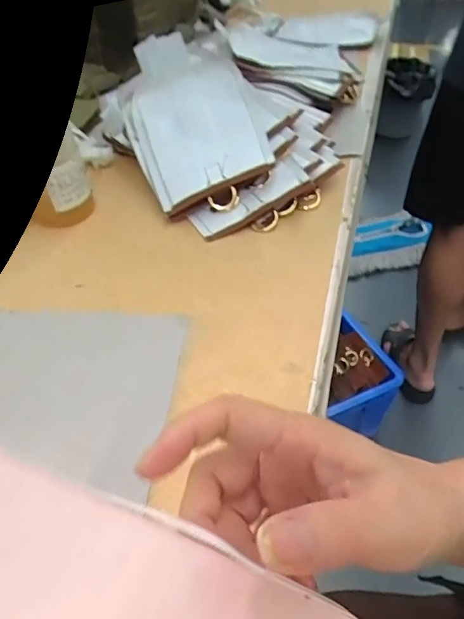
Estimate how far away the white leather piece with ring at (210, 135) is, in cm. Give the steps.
Edge pixels: (151, 36), (223, 189)
Actual size ≈ 17.9 cm
Size in the image = √((223 − 151)² + (189 − 36)²) = 169 px
Focal length ≈ 490 px
Distance = focal length × actual size / size in the image = 490 × 17.9 / 169 = 51.9 cm
